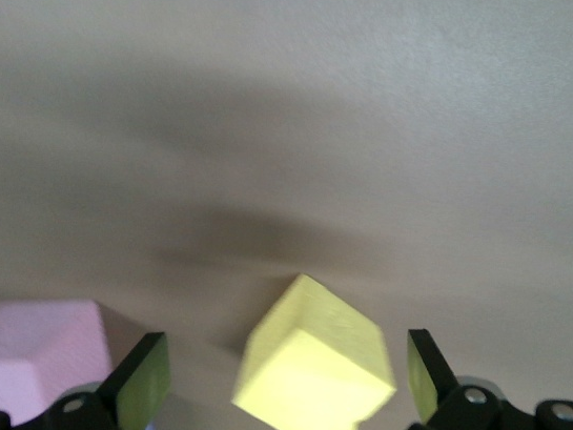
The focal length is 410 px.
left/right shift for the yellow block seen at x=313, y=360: 1.0 centimetres right.
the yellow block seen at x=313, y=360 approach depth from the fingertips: 3.7 centimetres.
